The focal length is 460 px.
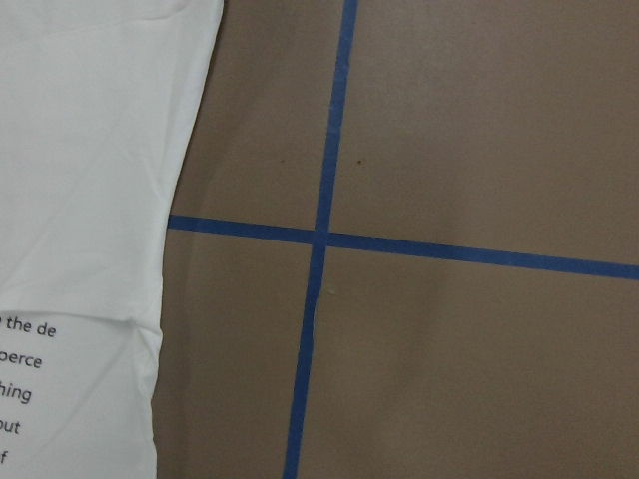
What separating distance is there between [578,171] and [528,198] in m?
0.040

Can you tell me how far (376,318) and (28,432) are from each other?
0.253m

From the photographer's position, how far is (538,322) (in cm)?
31.9

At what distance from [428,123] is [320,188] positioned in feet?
0.294

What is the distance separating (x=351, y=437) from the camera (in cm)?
31.7

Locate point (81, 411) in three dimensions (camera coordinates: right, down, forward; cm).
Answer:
(-16.4, 11.9, 31.6)

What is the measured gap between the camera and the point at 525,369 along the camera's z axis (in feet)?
1.041

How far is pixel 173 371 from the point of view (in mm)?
322

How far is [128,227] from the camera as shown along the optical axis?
0.322 metres

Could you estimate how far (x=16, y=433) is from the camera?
31.6 centimetres

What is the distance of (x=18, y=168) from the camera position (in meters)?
0.330

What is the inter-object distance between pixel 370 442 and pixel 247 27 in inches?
12.09

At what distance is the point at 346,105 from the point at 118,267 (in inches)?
7.74

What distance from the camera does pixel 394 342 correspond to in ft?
1.050

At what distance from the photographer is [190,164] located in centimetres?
33.2

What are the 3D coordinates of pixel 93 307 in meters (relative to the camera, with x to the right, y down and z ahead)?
(-0.157, 0.048, 0.319)

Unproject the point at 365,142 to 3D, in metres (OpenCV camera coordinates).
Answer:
(0.032, -0.068, 0.328)

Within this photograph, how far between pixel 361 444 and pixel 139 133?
0.878 feet
